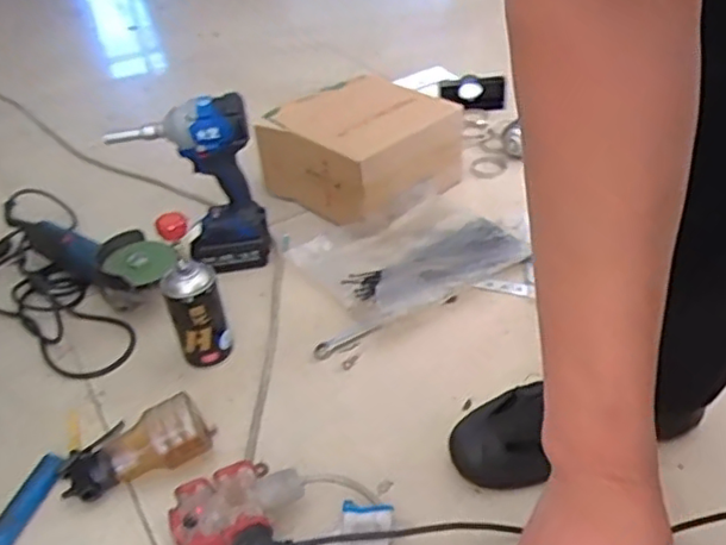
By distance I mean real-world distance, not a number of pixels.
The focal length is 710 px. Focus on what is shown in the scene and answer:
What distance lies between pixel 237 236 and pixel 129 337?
206mm

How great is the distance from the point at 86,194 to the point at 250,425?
22.83 inches

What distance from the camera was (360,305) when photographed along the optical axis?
943 millimetres

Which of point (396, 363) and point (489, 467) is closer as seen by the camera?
point (489, 467)

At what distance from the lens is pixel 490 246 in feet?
3.220

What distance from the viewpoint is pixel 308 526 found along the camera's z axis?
2.244 feet

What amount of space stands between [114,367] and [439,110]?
0.617 metres

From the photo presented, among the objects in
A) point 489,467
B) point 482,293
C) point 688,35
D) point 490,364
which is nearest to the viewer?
point 688,35

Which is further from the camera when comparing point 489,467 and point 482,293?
point 482,293

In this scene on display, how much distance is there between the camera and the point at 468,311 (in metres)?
0.937

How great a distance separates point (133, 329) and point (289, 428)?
0.281m

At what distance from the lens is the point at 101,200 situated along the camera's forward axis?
1.183 meters

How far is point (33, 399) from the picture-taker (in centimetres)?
86.4

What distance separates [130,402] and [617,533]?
2.110ft

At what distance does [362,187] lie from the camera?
104.6cm

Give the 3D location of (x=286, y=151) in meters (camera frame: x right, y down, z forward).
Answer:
(-0.120, -0.189, 1.110)

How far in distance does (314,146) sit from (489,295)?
0.346m

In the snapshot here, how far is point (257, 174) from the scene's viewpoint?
45.35 inches

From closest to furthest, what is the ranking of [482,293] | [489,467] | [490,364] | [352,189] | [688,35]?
[688,35] < [489,467] < [490,364] < [482,293] < [352,189]

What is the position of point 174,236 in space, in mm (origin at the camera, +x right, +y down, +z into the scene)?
(-210, -40, 787)

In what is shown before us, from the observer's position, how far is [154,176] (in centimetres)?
125.4

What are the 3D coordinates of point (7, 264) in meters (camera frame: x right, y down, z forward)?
(-0.524, -0.011, 1.045)
